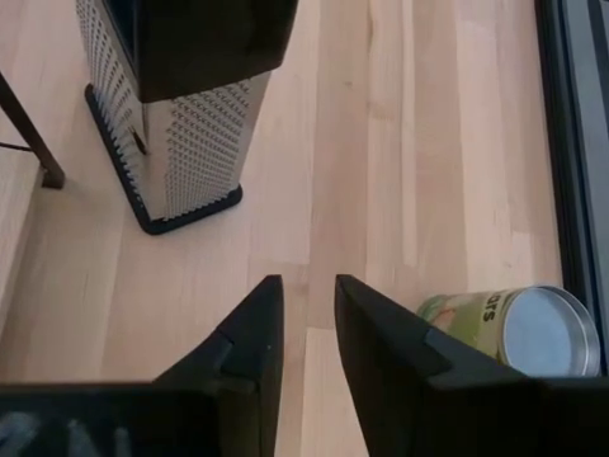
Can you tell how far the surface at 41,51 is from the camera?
Around 295 millimeters.

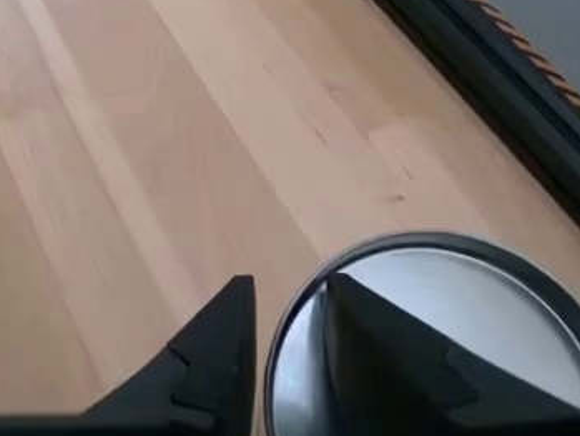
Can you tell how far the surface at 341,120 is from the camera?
Around 235 millimeters.

